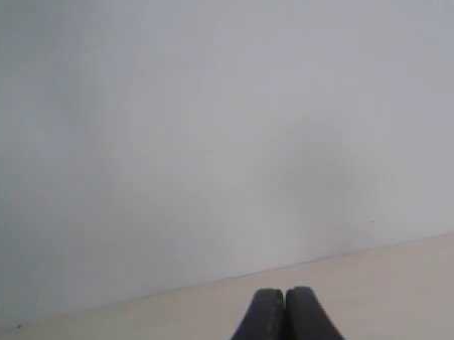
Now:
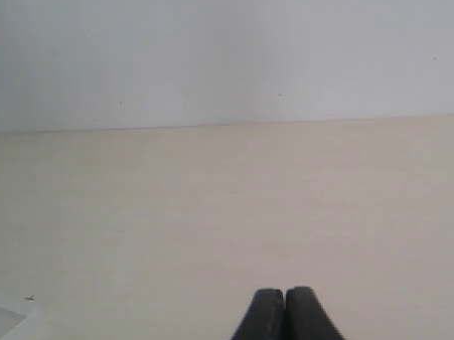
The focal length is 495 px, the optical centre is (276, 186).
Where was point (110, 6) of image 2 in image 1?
[215, 171]
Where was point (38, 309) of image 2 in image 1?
out of view
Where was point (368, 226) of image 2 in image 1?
out of view
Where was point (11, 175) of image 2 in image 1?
[147, 337]
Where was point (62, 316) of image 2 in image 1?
out of view
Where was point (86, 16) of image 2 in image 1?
[196, 184]
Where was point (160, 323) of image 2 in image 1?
out of view
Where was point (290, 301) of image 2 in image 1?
on the gripper
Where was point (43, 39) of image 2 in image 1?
[164, 209]
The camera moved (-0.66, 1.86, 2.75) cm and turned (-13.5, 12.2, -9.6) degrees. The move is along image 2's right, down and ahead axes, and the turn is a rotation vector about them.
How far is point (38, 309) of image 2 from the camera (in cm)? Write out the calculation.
Same point in image 1: out of view, so can't triangulate
Estimated depth ≈ 43.9 cm
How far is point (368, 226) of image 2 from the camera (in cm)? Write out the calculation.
Same point in image 1: out of view, so can't triangulate
Estimated depth ≈ 49.8 cm
